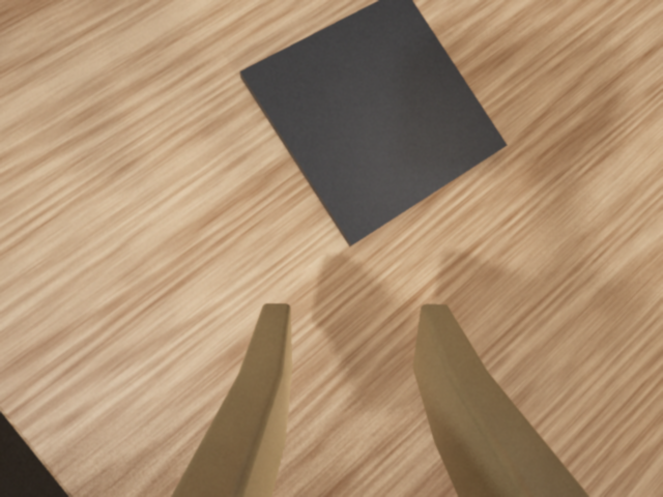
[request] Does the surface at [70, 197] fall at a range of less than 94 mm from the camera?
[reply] No
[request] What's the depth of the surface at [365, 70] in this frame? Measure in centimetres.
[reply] 16.9
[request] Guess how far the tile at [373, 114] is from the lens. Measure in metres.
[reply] 0.167
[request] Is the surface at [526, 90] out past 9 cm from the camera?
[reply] Yes
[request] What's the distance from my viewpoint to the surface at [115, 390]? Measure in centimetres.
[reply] 14.5
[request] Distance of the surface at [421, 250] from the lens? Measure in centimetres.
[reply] 16.9
